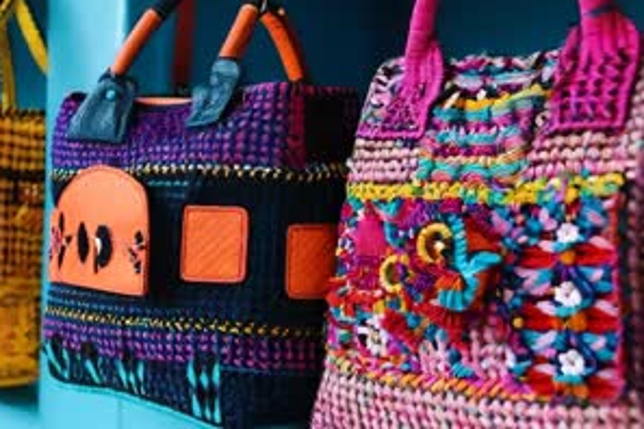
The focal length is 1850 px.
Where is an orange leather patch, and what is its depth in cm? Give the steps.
Pixel: (100, 232)
Opposite edges: (100, 167), (105, 291)
Apparent span = √((105 − 100)² + (291 − 167)²) = 124 px
Real span ≈ 10.8 cm
Distance = focal length × real span ÷ apparent span = 1850 × 10.8 ÷ 124 = 161.1 cm
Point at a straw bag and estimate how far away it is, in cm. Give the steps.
Pixel: (198, 235)
Opposite edges: (172, 408), (246, 1)
Apparent span = √((246 − 172)² + (408 − 1)²) = 414 px
Real span ≈ 34.8 cm
Distance = focal length × real span ÷ apparent span = 1850 × 34.8 ÷ 414 = 155.5 cm
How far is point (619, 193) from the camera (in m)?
1.31
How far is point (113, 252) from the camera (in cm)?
159.7
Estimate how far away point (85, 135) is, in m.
1.66
